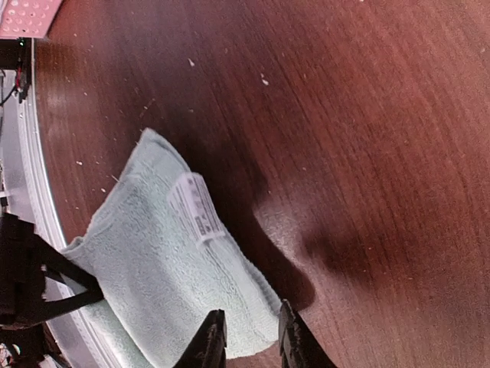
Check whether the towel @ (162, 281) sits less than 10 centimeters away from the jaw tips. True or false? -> true
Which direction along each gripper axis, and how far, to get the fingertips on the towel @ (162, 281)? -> left by 5.6 centimeters, down by 3.0 centimeters, forward by 4.9 centimeters
